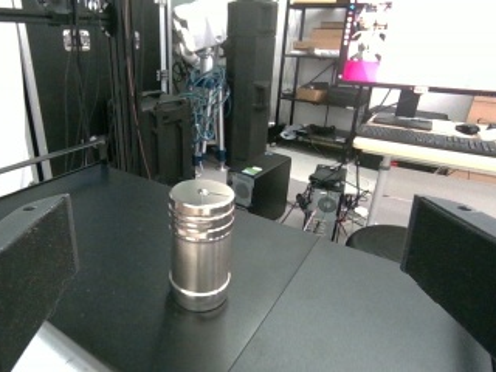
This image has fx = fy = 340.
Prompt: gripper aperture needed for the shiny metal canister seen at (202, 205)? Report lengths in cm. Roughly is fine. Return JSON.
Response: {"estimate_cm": 4}

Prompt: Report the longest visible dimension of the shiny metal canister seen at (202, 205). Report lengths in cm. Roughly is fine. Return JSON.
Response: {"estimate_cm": 9}

